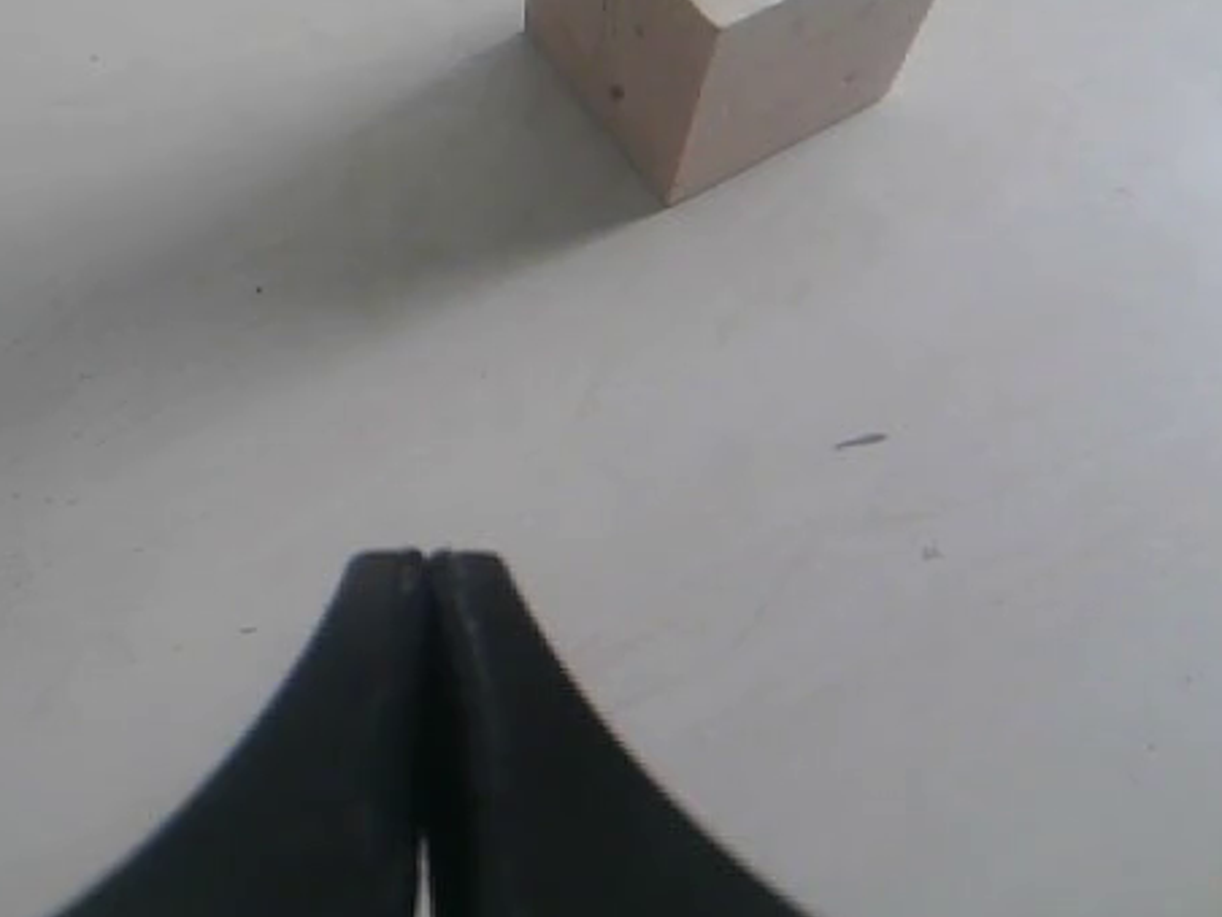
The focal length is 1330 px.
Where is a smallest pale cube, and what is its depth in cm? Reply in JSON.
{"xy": [715, 71], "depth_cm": 32.9}
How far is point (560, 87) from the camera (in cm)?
40.2
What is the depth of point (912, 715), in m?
0.312
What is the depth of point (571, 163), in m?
0.389
